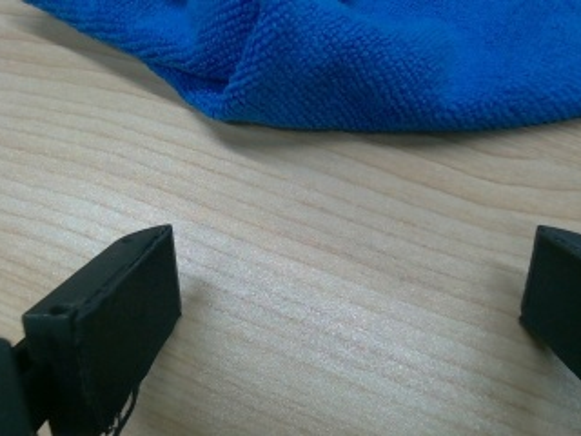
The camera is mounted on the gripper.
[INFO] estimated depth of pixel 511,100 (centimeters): 11.7
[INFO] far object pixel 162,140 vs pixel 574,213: pixel 162,140
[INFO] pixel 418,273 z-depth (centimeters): 10.2
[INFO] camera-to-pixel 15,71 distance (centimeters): 14.5
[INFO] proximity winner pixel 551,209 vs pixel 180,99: pixel 551,209
